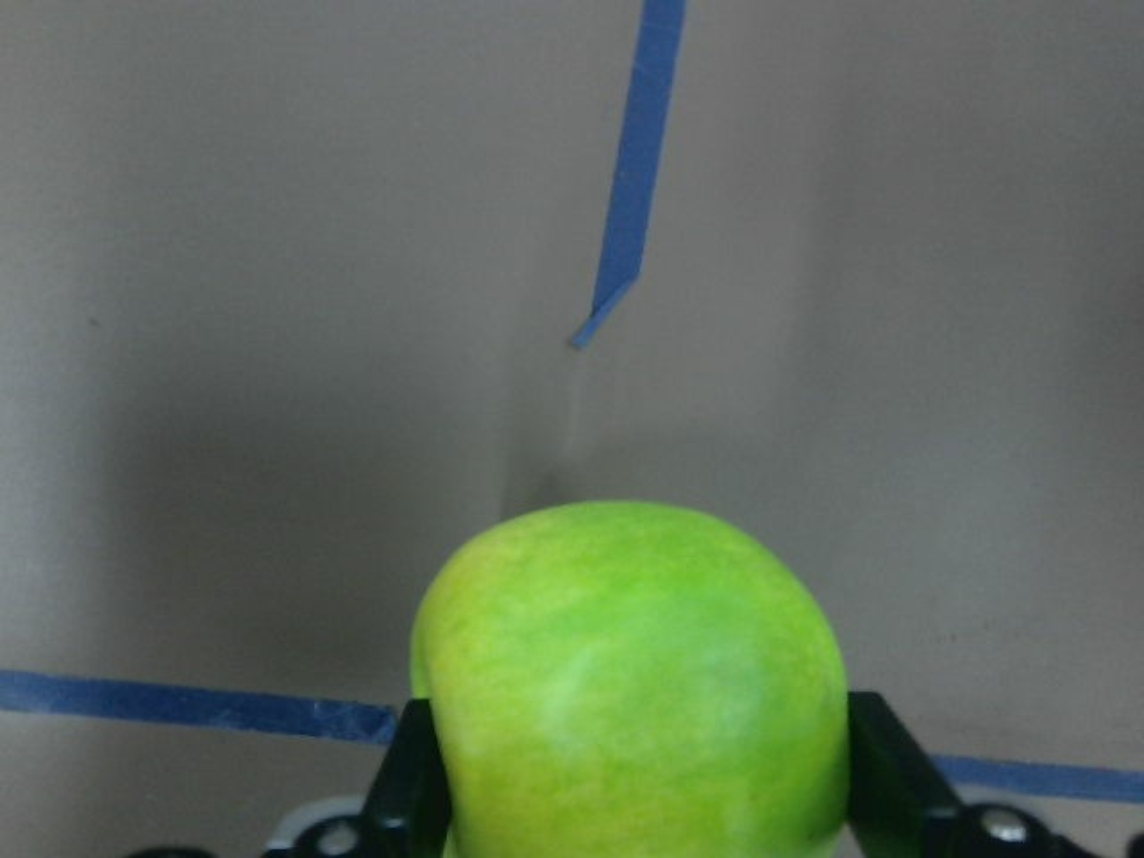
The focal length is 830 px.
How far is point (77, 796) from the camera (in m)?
0.207
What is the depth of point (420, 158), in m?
0.194
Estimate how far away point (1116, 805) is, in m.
0.242
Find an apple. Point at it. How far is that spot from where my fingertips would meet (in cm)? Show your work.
Where the fingertips would meet: pixel (640, 728), depth ≈ 16.0 cm
Apple: pixel (630, 687), depth ≈ 14.0 cm
Forward = object depth − fingertip depth = 14.0 − 16.0 = -2.0 cm
Right of the fingertips ≈ -0.3 cm
Down from the fingertips ≈ -1.4 cm
Distance = √(forward² + right² + down²) = √((-2.0)² + (-0.3)² + (-1.4)²) = 2.5 cm
